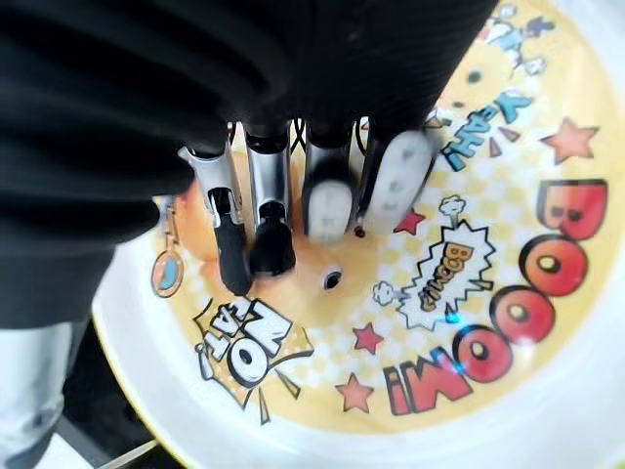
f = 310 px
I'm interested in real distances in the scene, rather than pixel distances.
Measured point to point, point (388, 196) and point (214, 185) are 65 millimeters apart.
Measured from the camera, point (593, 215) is 103 millimeters away.
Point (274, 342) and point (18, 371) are 90 millimeters apart.
